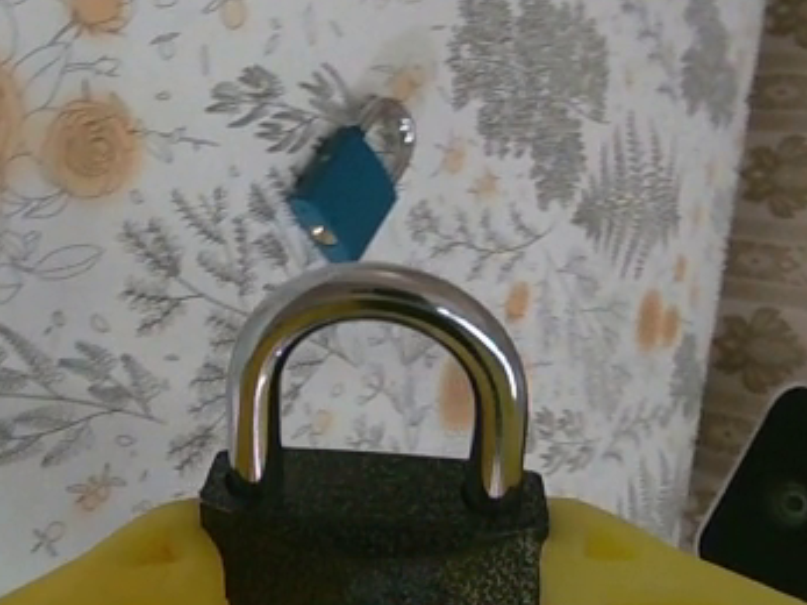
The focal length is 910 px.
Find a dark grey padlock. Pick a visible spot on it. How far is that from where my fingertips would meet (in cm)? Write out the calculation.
Where the fingertips would meet: at (390, 558), depth ~ 9.4 cm
Dark grey padlock: at (382, 573), depth ~ 8.0 cm
Ahead = object depth - fingertip depth = 8.0 - 9.4 = -1.4 cm
Right of the fingertips ~ -0.1 cm
Down from the fingertips ~ -0.4 cm
Total distance = sqrt(ahead**2 + right**2 + down**2) = sqrt((-1.4)**2 + (-0.1)**2 + (-0.4)**2) = 1.5 cm
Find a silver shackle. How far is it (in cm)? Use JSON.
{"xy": [336, 294], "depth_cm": 7.9}
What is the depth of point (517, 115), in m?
0.422
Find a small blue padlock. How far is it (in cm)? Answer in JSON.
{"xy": [343, 201], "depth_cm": 30.8}
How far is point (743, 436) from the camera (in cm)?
71.1
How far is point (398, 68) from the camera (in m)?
0.347
